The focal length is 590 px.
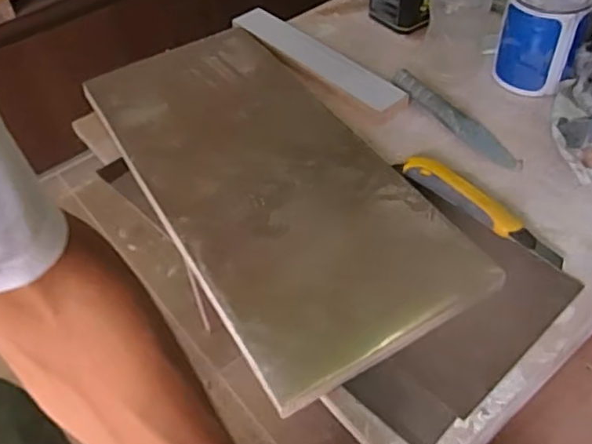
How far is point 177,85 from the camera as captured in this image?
788mm

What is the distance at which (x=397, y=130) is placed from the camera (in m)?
0.75

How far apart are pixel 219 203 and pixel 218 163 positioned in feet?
0.21

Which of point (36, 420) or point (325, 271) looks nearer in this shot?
point (325, 271)

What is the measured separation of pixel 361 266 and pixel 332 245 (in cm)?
3.7

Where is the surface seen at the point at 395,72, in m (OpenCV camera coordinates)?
(0.135, -0.203, 0.798)

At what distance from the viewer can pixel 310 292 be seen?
0.57 m

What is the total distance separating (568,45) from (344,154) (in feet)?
1.03

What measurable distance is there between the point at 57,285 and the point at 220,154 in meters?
0.43

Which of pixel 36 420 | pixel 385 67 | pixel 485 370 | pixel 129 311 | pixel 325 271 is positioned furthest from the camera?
pixel 385 67

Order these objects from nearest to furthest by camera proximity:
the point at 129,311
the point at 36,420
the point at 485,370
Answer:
the point at 129,311, the point at 485,370, the point at 36,420

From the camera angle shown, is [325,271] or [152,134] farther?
[152,134]

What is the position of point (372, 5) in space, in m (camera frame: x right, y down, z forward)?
(0.118, -0.331, 0.898)

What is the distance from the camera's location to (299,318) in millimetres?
552

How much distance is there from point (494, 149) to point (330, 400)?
0.37 metres

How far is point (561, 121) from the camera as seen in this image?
0.69 metres

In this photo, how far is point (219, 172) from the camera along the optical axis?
0.68 m

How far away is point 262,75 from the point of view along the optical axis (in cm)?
79.4

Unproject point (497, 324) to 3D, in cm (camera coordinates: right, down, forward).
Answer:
(18.7, 9.5, 54.8)

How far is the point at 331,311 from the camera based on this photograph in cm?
55.3

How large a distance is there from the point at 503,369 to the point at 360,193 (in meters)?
0.23

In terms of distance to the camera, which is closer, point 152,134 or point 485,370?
point 485,370

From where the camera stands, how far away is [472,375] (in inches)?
20.37
